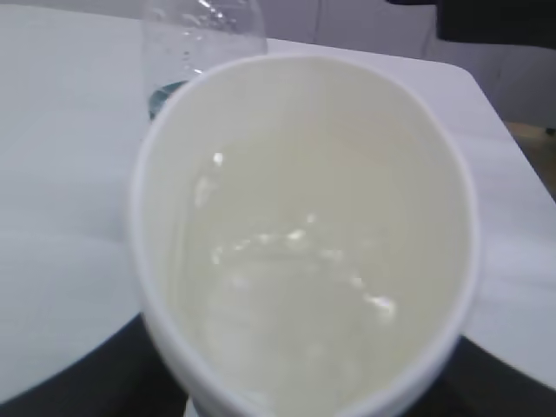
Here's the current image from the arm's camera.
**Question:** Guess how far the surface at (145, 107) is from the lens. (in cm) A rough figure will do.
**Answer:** 35 cm.

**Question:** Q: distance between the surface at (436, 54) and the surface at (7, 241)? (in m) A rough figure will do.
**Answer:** 1.38 m.

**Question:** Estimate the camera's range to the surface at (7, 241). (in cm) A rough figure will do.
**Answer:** 22 cm.

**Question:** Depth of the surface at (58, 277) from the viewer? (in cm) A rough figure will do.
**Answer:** 21 cm.

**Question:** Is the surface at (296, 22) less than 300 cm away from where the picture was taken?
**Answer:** Yes.

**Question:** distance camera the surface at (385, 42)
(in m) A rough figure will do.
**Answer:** 1.33 m.

